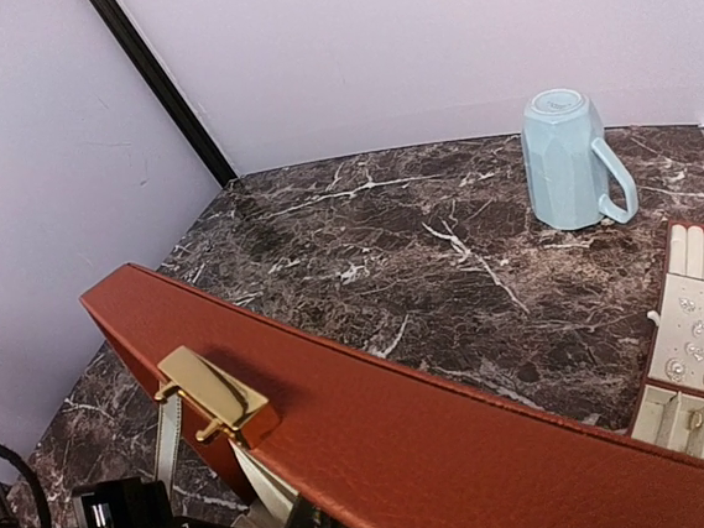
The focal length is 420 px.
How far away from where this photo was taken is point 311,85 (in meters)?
0.611

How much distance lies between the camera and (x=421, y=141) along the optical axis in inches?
24.13

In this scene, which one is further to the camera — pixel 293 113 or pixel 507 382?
pixel 293 113

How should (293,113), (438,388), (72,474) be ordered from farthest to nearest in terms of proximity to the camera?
(293,113) > (72,474) > (438,388)

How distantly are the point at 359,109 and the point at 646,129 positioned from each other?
0.403 meters

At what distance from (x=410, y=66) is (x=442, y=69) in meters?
0.044

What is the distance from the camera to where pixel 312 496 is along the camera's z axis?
0.072 m

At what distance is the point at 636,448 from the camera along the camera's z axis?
0.223 feet

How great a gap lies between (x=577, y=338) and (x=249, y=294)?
36.3 cm

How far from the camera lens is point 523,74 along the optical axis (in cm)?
46.7

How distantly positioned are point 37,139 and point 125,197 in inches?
7.62

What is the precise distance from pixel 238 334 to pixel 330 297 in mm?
319

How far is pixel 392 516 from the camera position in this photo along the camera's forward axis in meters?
0.065

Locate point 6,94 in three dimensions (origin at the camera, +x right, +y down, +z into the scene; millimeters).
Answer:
(-532, -272, 471)

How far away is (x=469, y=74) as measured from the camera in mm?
500

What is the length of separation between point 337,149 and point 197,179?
0.308 m

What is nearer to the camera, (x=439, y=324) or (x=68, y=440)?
(x=439, y=324)

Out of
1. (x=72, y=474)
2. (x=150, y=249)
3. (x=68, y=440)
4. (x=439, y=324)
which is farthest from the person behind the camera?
(x=150, y=249)

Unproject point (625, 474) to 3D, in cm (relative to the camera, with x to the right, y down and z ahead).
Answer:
(5.4, 4.0, 6.4)

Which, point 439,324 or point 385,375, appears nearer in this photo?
point 385,375

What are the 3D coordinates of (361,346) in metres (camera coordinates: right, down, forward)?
(0.009, 0.073, 0.370)

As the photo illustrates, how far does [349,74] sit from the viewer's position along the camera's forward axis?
57.3cm

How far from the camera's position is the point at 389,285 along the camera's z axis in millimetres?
411
